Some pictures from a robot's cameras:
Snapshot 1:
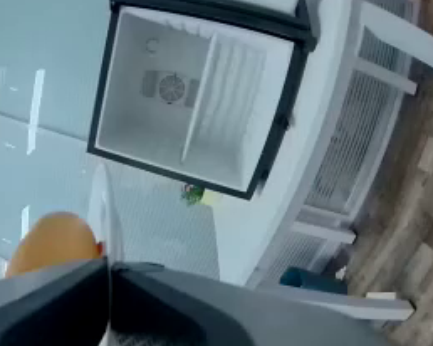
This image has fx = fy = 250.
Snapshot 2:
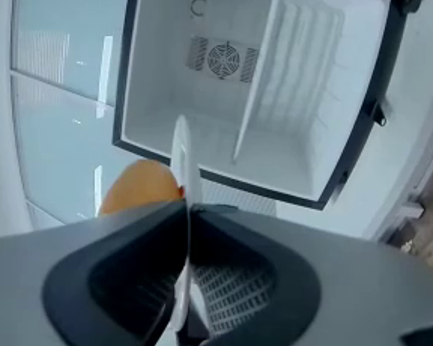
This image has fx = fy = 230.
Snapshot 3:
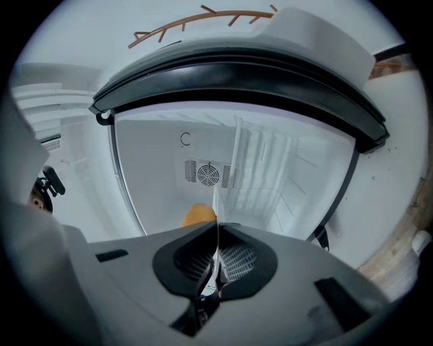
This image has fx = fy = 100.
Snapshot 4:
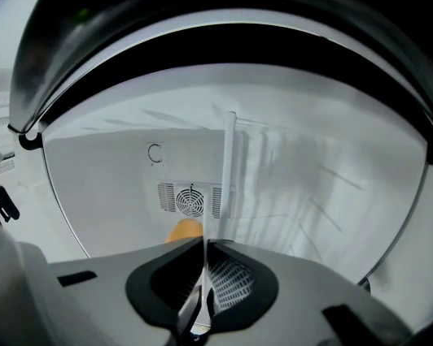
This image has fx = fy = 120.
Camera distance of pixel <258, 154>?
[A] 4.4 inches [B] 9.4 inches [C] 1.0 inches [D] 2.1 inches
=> [B]
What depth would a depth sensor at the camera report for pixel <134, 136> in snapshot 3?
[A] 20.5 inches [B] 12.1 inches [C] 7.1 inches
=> [C]
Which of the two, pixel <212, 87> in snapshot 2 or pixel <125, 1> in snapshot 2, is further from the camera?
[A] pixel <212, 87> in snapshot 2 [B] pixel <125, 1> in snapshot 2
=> [B]
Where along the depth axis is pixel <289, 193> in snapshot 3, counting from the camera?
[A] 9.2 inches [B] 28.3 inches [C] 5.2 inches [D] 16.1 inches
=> [A]
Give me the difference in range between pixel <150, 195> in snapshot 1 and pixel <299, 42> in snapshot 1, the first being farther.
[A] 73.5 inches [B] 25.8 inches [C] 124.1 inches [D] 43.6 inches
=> [B]
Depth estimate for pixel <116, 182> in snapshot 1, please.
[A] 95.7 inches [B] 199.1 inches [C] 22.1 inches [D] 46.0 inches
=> [D]
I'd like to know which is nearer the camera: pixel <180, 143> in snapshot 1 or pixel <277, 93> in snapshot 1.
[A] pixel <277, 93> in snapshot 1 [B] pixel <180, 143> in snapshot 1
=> [A]
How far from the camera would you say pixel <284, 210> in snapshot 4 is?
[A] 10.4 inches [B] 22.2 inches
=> [A]
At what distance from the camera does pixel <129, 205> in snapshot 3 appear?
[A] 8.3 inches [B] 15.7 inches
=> [A]
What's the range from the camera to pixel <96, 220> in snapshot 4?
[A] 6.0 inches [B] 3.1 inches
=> [A]
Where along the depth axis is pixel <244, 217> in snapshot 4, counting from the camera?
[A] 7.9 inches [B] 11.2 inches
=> [B]
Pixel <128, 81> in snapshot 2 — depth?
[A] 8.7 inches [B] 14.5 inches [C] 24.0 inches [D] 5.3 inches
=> [B]
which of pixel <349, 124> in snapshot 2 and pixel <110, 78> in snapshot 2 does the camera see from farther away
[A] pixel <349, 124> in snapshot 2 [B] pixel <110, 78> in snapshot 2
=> [B]
